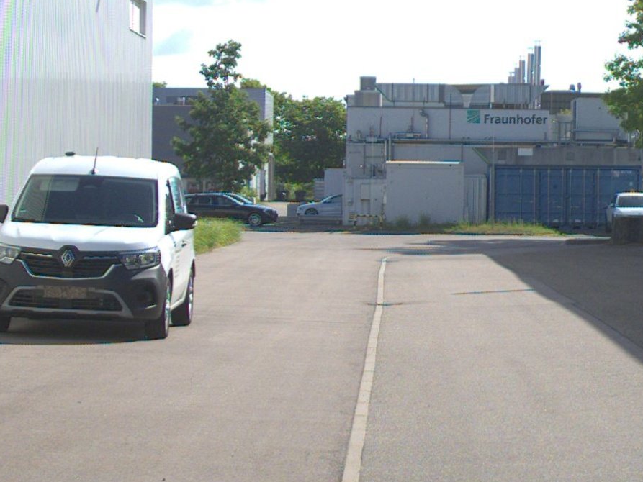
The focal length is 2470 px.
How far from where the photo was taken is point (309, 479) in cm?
1348

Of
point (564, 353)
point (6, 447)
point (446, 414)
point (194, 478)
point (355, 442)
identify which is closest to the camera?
point (194, 478)

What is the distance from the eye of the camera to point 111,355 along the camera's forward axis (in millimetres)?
22013

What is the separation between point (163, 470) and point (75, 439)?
1.57 metres

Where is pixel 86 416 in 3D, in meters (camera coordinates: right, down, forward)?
(-1.57, 1.16, 16.51)

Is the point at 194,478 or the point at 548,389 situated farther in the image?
the point at 548,389

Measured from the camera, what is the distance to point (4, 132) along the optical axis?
42.2 metres

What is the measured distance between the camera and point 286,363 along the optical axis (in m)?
21.9

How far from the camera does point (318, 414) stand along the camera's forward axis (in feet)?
56.8

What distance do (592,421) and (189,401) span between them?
10.4ft

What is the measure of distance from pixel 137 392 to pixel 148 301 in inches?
211

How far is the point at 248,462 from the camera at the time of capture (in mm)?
14298

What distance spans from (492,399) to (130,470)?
5256 mm

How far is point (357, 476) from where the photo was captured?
13.8 meters

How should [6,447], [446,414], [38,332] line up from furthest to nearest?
[38,332] > [446,414] > [6,447]

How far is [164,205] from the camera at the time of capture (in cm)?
2639

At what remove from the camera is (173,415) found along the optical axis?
16.9m

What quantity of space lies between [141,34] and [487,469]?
4897 cm

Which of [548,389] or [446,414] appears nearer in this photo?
[446,414]

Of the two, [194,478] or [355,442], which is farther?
[355,442]

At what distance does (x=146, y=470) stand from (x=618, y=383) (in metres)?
6.56

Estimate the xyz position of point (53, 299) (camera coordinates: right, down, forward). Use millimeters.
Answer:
(-2583, 560, 23926)

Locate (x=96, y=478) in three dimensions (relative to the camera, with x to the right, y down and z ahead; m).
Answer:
(-1.20, 1.26, 13.20)
